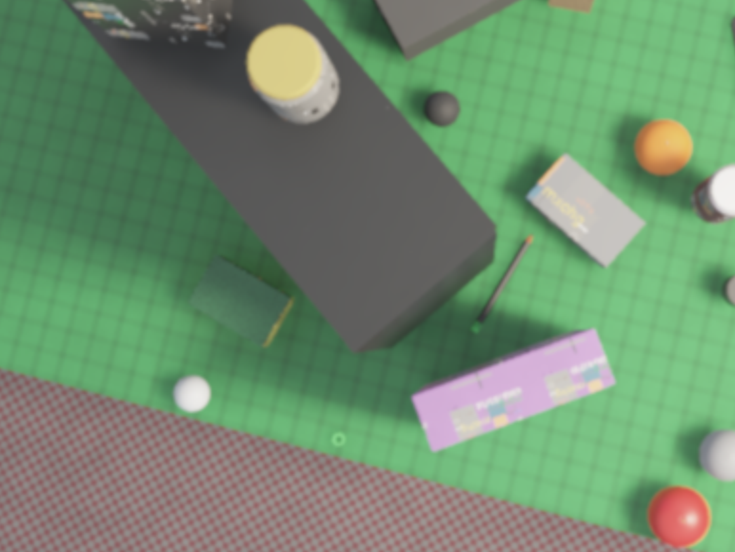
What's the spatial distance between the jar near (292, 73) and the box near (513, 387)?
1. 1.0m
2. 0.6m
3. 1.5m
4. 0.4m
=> 4. 0.4m
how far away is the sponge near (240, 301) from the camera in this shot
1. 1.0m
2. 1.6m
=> 2. 1.6m
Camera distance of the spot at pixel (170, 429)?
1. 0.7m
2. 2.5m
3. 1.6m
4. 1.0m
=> 2. 2.5m
